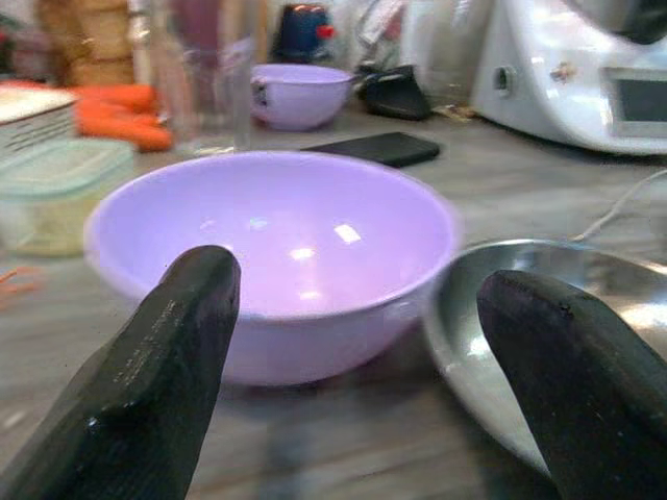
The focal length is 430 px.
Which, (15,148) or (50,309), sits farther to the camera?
(15,148)

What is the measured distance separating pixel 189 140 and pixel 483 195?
0.819 feet

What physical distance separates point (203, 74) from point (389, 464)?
0.913 feet

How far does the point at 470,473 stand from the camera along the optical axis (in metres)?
0.143

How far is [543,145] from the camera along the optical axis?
534mm

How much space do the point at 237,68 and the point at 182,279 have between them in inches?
10.88

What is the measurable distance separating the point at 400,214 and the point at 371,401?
0.088 meters

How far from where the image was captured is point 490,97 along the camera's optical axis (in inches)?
22.98

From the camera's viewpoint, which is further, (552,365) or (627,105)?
(627,105)

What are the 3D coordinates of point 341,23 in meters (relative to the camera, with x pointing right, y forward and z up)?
(0.007, 0.615, 0.329)

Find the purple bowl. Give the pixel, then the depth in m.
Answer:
[276, 255], 0.218 m

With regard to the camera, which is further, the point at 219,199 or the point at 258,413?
the point at 219,199

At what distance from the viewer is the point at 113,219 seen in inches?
6.51

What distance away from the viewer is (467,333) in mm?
186

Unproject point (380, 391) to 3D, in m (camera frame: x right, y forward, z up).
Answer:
(0.018, 0.172, -0.058)

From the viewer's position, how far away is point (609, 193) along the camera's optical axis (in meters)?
0.395

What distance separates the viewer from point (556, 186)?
1.313 feet

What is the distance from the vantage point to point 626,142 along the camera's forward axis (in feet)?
1.523
